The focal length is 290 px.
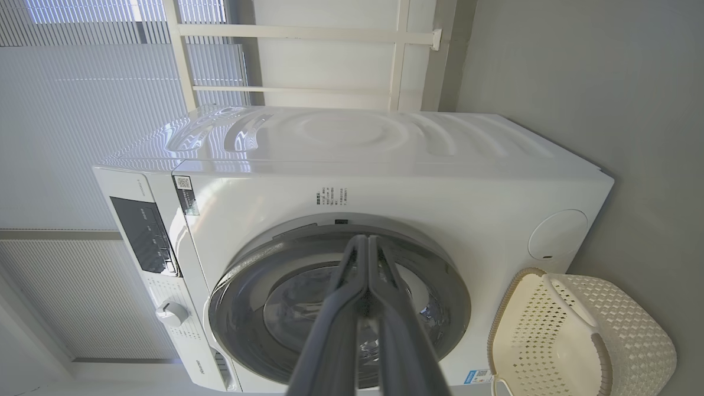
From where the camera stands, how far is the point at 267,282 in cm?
47.4

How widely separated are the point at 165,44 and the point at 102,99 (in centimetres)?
36.7

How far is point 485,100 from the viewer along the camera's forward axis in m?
0.86

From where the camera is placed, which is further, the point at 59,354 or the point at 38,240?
the point at 59,354

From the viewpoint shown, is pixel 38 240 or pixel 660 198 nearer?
pixel 660 198

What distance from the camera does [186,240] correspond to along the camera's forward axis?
1.501 ft

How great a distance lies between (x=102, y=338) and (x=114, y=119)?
1.52 m

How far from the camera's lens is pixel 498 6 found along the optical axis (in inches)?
31.27

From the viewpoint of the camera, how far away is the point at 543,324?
1.790ft

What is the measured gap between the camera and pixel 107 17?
1.02 m

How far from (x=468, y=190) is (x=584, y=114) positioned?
299 millimetres

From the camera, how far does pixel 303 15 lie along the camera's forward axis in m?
1.03

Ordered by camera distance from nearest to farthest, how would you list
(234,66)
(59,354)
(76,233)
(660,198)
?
(660,198)
(234,66)
(76,233)
(59,354)

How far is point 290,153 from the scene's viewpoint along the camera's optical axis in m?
0.47

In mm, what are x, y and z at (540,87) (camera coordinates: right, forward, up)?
(421, 625, 247)

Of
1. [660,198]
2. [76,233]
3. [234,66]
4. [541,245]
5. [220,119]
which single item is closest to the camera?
[660,198]

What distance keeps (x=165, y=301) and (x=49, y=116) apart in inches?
49.28

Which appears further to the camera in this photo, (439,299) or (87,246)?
(87,246)

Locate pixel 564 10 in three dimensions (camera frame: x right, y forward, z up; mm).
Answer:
(424, 545, 373)

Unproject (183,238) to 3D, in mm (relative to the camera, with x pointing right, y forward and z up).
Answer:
(-263, 455, -64)

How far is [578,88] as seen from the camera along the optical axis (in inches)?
20.42

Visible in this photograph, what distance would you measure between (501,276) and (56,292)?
2313mm

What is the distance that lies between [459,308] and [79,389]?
2600mm
